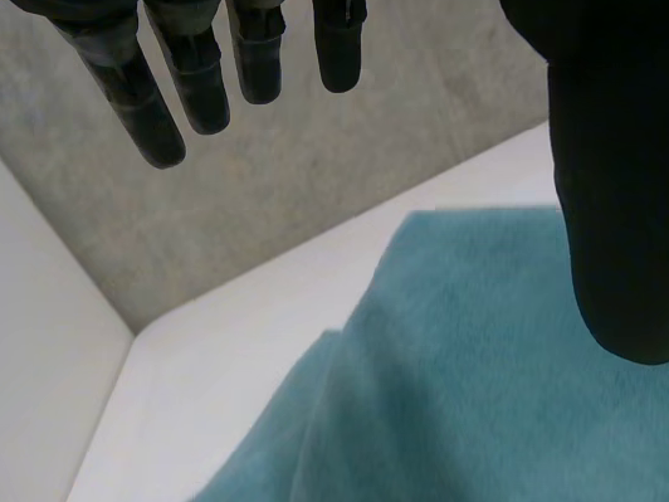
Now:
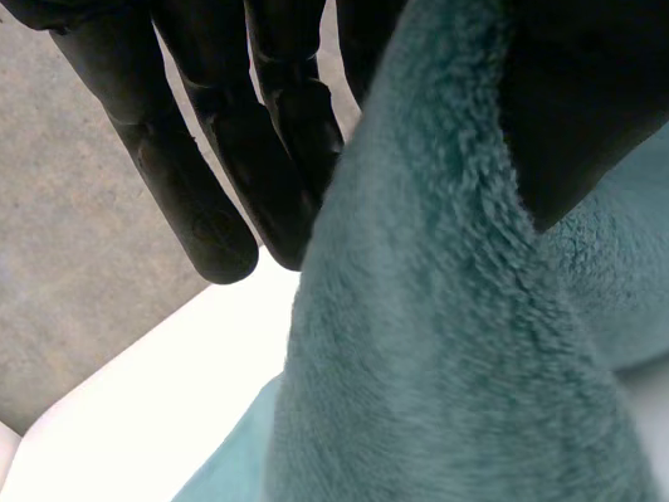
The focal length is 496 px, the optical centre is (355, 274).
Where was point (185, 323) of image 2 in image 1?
[289, 267]
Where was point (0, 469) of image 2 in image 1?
[119, 357]
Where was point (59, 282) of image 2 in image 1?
[189, 210]
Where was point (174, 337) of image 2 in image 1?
[277, 277]
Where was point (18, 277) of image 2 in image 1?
[158, 199]
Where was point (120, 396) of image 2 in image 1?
[225, 318]
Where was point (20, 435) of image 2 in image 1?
[134, 335]
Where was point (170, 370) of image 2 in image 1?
[273, 303]
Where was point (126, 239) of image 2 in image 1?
[251, 182]
